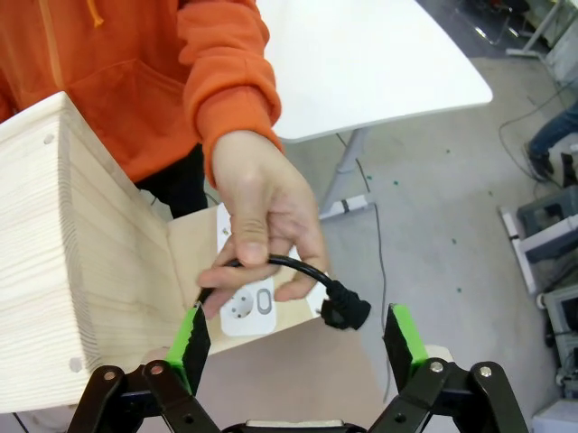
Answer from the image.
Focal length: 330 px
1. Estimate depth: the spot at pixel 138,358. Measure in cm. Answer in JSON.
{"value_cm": 20.0}
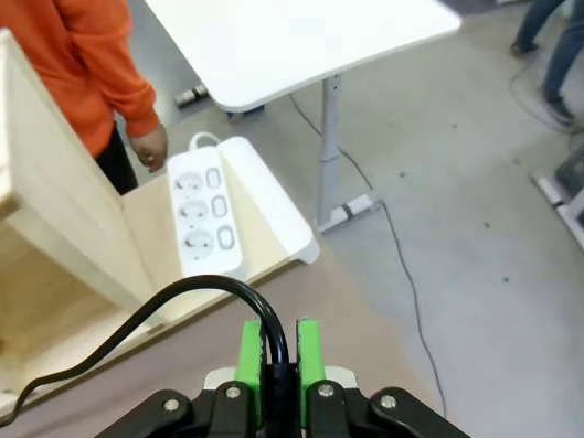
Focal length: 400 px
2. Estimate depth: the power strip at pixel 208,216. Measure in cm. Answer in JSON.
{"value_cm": 45.2}
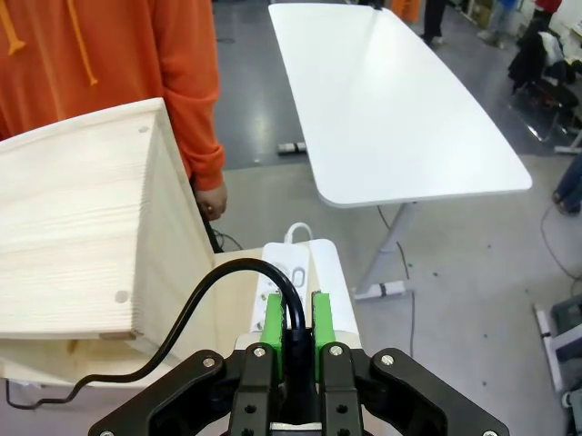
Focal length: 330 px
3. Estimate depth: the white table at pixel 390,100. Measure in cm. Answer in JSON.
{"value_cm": 85.3}
